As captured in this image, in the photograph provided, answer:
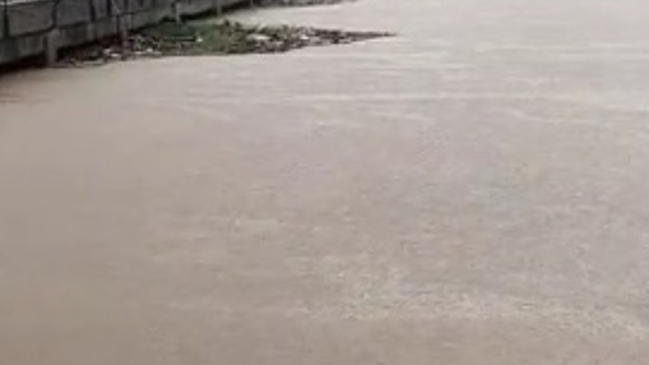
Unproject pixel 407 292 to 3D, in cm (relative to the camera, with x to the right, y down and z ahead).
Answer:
(49, 66, 896)

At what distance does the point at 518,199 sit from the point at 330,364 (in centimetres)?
443

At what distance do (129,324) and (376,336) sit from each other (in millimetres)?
1384

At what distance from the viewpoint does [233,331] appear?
8149 mm

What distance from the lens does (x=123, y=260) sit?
381 inches

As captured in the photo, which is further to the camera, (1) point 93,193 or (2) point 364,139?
(2) point 364,139

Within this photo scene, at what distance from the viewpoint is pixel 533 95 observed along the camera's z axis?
18.0m

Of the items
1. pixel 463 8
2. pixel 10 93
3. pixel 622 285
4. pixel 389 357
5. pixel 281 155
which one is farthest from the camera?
pixel 463 8

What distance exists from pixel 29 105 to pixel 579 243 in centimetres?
912

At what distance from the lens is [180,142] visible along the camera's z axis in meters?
14.5

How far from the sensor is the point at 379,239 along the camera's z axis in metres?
10.4

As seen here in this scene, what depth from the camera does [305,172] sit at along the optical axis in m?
12.8

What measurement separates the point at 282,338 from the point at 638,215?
4.05 metres

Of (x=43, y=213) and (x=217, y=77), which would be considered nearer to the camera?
(x=43, y=213)

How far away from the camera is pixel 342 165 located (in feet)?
43.3

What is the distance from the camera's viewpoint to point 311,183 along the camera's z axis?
12.4 meters

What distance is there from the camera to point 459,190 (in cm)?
1206

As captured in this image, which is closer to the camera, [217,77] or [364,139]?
[364,139]

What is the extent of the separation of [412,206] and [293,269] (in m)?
2.19

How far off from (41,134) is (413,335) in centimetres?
783

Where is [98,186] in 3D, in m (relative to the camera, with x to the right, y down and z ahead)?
(-1.85, 0.03, 12.19)

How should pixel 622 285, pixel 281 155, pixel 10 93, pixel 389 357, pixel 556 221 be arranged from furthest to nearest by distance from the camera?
pixel 10 93 → pixel 281 155 → pixel 556 221 → pixel 622 285 → pixel 389 357

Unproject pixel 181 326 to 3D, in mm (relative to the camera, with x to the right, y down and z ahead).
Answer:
(-793, 797, 8264)
